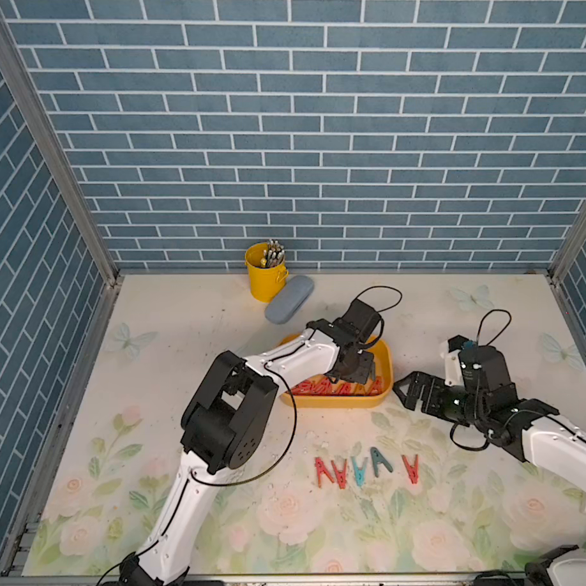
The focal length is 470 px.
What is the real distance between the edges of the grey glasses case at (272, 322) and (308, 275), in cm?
15.8
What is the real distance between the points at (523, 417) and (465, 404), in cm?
11.4
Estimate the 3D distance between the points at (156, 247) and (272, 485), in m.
0.679
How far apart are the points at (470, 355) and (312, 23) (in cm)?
62.2
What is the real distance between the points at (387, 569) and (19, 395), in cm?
74.3
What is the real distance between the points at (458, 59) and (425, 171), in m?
0.236
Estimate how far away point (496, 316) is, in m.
0.680
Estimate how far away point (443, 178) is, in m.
1.052
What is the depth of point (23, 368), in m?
0.905
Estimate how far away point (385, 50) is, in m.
0.845
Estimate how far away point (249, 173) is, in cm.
104.6
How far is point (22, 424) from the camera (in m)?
0.906
